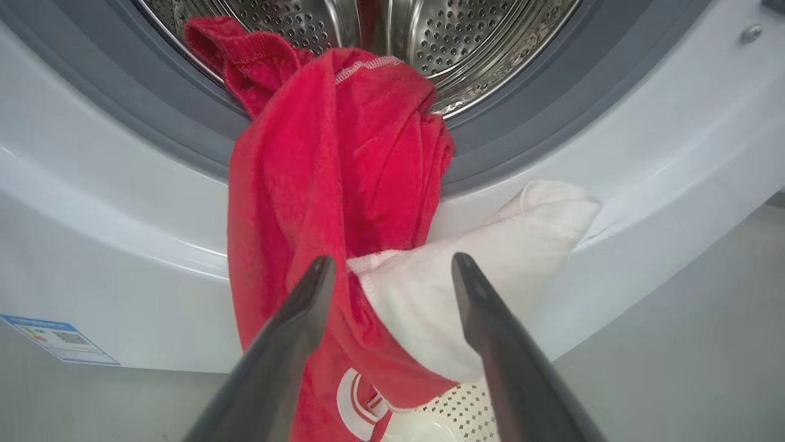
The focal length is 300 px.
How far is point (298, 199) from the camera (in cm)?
15.3
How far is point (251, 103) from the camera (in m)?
0.191
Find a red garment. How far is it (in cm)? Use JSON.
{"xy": [311, 186], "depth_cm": 14.5}
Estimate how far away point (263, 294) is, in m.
0.166
